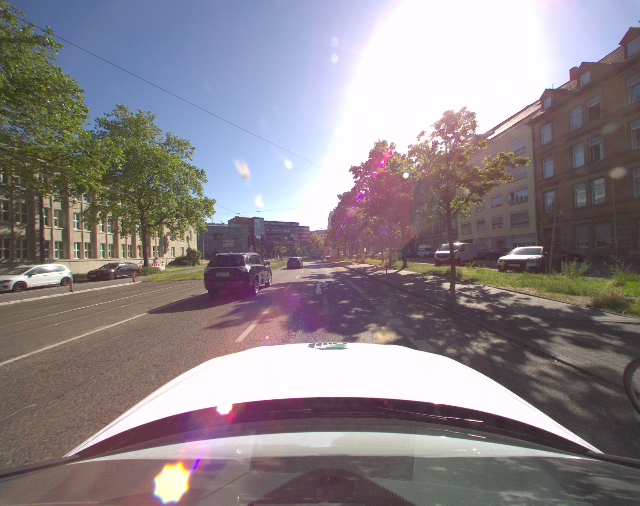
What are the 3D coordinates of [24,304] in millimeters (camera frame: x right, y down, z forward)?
(-12364, 2152, 9881)

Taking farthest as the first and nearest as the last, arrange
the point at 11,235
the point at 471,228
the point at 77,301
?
the point at 471,228 > the point at 11,235 > the point at 77,301

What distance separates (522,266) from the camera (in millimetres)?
12302

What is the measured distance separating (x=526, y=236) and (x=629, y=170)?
10.1 m

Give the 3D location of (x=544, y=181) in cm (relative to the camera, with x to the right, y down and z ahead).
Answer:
(2273, -717, 2474)

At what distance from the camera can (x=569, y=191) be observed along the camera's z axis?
886 inches

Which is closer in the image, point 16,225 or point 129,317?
point 129,317

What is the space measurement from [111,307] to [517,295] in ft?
43.6

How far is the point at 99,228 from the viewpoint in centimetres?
3187

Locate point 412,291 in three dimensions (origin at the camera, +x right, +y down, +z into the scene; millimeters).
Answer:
(3372, 1520, 9181)

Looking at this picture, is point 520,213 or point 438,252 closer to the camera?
point 438,252

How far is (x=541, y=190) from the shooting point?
987 inches

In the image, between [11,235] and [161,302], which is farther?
[11,235]

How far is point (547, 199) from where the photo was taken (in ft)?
81.3

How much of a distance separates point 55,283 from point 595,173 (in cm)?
4268

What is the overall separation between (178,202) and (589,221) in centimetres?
3979

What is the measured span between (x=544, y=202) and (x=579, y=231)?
4.35 m

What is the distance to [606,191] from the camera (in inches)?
770

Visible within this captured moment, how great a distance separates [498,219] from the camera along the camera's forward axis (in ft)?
102

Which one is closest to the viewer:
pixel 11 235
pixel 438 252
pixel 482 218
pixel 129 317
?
pixel 129 317

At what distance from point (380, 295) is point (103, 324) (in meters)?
8.17

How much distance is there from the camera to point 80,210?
29.5m

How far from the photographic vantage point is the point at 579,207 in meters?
21.6
